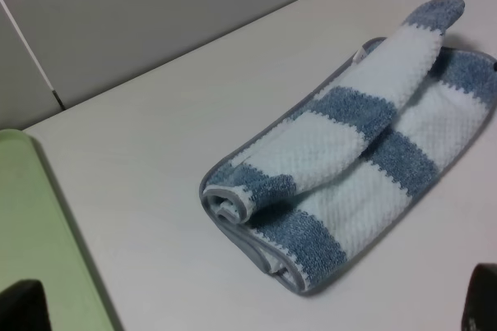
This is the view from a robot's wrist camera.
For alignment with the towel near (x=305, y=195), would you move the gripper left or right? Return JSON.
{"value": "right"}
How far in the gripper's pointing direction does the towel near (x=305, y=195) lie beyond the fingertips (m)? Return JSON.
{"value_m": 0.311}
